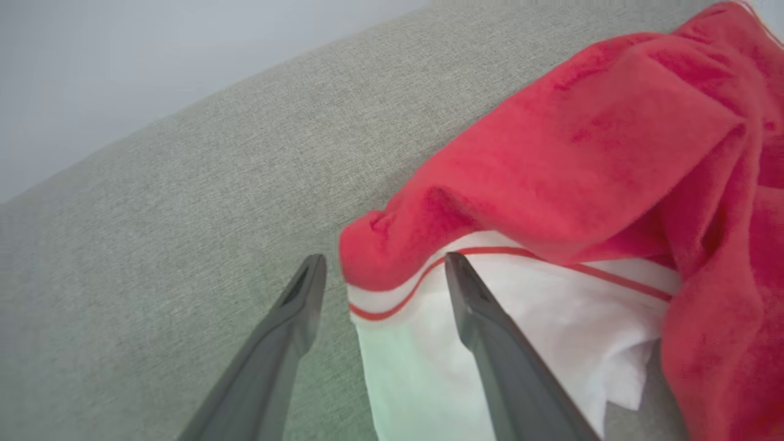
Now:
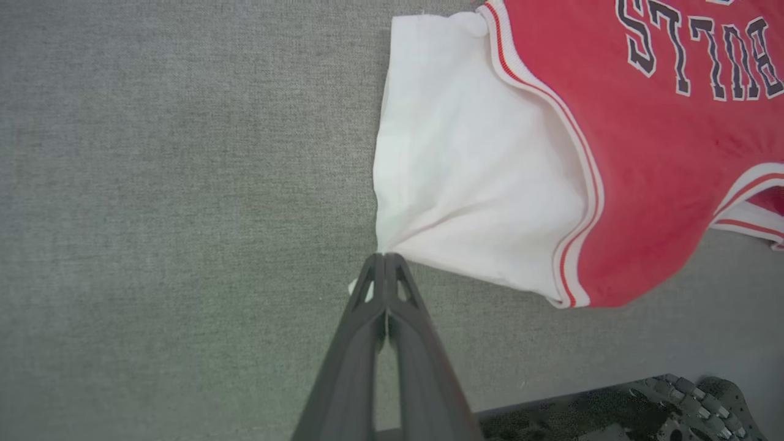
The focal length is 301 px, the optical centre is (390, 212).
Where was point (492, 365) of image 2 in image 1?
out of view
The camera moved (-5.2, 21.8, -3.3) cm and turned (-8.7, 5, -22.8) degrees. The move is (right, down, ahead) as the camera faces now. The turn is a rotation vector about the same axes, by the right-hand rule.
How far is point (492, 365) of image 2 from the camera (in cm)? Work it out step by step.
Same point in image 1: out of view, so can't triangulate
Depth by eye ≈ 16.4 cm
